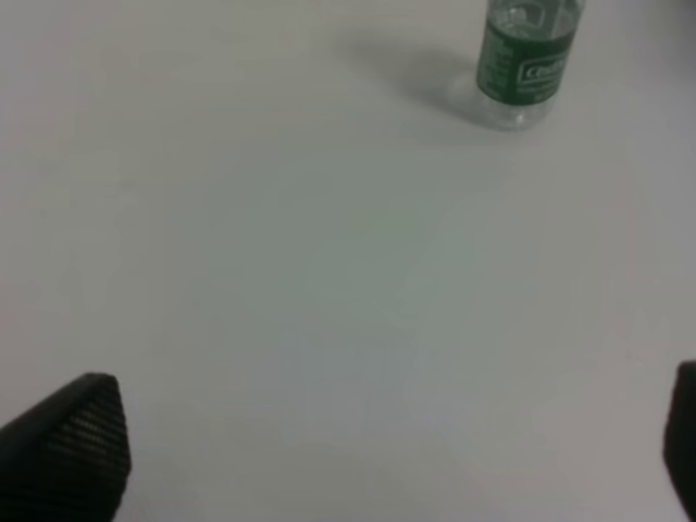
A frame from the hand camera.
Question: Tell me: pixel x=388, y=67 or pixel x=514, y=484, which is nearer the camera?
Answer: pixel x=514, y=484

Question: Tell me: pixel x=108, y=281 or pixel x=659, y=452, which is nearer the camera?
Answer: pixel x=659, y=452

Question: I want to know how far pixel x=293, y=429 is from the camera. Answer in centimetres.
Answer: approximately 33.4cm

